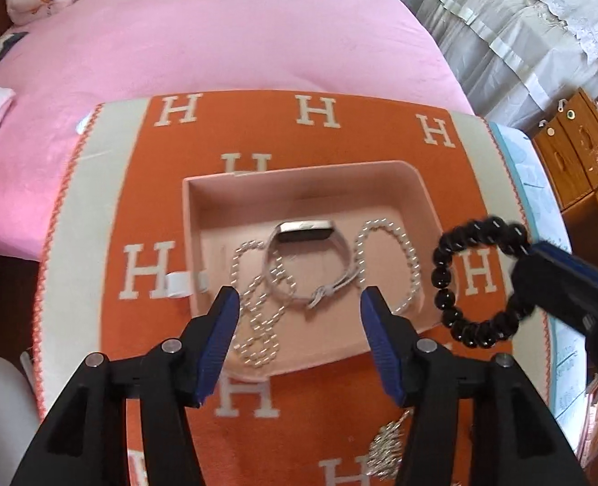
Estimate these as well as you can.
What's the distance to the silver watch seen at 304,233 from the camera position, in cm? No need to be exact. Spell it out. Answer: Twenty centimetres
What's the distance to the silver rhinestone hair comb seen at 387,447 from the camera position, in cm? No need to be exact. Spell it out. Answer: Seventeen centimetres
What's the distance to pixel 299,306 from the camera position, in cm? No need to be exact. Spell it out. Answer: Twenty centimetres
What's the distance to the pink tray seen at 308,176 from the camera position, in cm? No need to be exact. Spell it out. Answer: Twenty centimetres
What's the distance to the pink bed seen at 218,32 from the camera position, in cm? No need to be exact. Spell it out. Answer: Fifty centimetres
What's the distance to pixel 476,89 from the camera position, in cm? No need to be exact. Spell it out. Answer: One hundred one centimetres
